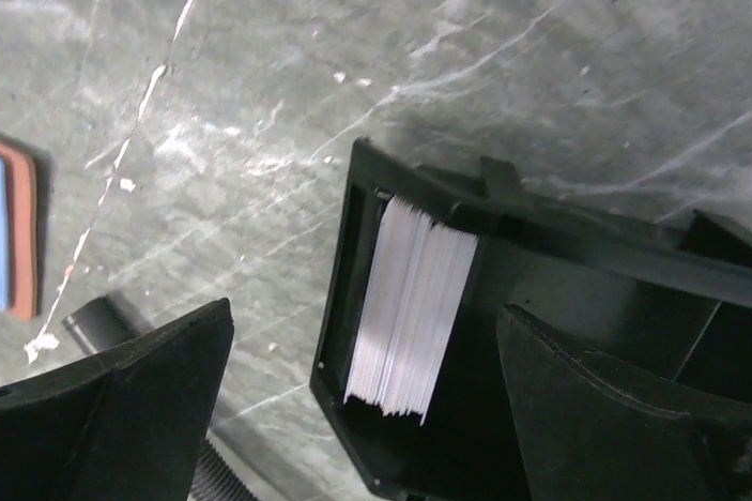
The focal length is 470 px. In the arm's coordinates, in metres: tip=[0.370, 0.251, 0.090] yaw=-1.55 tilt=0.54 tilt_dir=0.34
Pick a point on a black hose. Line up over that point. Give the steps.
Black hose: pixel (98, 327)
Where the gripper would land: (373, 288)
Offset right in the image ≈ -0.158 m
Offset up in the image ≈ -0.053 m
Image right, in the arm's axes = (cos(yaw), sin(yaw)) = (cos(-1.55), sin(-1.55)) = (0.021, -1.000)
Image up, in the arm's axes = (-sin(yaw), cos(yaw)) = (1.000, 0.021)
Move = offset right · image right + offset up · image up = -0.158 · (0.021, -1.000) + (-0.053) · (1.000, 0.021) = (-0.056, 0.157) m
New position = tip + move = (0.370, 0.251) + (-0.056, 0.157) = (0.314, 0.408) m
Distance to move = √((-0.056)² + 0.157²) = 0.167 m
Lined up already (within 0.02 m)? 0.167 ≥ 0.02, so no
